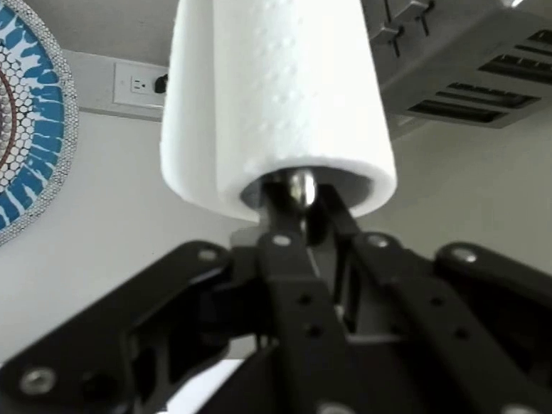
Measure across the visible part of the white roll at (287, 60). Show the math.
True span: about 7.4 cm
Opposite edges: (170, 60), (372, 60)
Span in the image = 372 - 170 = 202 px
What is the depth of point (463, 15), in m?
0.511
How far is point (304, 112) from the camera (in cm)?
15.7
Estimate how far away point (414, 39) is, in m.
0.571
